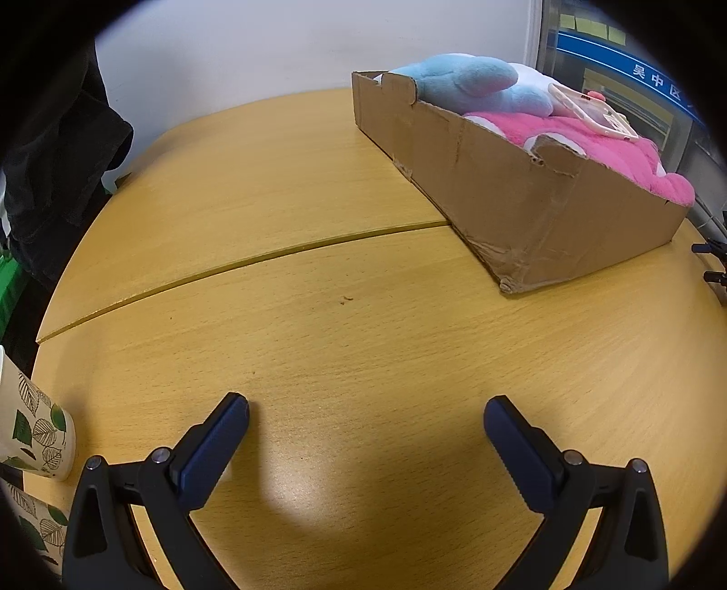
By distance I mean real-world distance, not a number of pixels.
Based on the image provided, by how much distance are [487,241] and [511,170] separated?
0.171ft

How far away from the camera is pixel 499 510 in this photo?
89mm

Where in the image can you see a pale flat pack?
(590, 111)

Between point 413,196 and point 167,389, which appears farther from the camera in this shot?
point 413,196

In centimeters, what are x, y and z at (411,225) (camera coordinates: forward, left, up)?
(20.1, -3.5, 6.5)

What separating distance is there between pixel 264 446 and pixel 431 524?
7.9 cm

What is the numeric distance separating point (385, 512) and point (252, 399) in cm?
8.0

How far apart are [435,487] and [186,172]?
1.456 feet

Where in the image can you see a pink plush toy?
[586,136]

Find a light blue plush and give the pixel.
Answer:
[472,84]

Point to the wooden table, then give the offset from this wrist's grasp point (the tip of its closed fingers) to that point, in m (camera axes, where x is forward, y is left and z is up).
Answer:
(318,254), offset (0.052, 0.030, 0.074)

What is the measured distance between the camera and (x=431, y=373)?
0.429ft

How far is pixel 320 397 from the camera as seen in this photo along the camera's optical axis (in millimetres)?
125

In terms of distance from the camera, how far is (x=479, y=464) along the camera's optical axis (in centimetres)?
10.3

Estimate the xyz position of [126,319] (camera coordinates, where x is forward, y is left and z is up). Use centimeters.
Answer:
(15.4, 17.7, -0.4)

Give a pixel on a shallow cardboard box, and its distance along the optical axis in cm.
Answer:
(536, 199), 11.2 cm

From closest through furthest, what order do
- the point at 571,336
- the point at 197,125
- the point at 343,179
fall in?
the point at 571,336 < the point at 343,179 < the point at 197,125

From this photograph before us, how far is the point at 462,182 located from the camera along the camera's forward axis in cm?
16.4

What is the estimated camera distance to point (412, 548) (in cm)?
8.2

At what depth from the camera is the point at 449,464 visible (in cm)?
10.4

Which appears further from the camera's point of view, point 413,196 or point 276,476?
point 413,196

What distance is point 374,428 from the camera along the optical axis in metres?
0.116
